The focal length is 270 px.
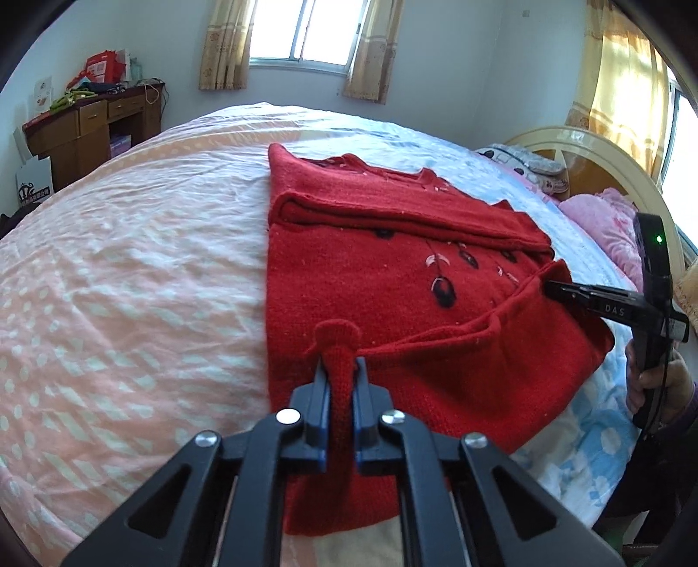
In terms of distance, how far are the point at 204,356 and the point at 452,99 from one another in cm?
261.0

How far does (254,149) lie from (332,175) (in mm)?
191

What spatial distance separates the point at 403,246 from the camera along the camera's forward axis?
222 millimetres

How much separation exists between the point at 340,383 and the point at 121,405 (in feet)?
0.352

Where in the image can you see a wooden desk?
(92, 127)

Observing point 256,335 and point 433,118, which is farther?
point 433,118

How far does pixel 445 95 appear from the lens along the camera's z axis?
1.694 metres

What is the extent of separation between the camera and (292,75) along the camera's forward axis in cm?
154.6

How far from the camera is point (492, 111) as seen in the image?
160.0 cm

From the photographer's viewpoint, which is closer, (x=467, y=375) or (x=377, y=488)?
(x=377, y=488)

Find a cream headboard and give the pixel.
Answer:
[580, 144]

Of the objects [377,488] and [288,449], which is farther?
[377,488]

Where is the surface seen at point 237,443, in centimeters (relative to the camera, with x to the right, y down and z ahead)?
(-3.1, 4.4, 6.8)

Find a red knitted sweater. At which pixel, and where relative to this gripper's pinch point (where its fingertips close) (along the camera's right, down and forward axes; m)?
[384, 279], offset (0.031, -0.047, 0.053)

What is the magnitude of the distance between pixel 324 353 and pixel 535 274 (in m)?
0.256

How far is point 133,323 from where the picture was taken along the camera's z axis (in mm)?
118

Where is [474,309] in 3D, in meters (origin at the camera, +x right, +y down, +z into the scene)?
(0.101, 0.009, 0.183)

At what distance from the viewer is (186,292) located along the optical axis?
144 millimetres

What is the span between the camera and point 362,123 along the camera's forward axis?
0.940 m

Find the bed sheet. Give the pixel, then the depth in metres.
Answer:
[131,271], 0.141 metres

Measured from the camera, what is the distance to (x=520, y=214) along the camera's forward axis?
13.64 inches
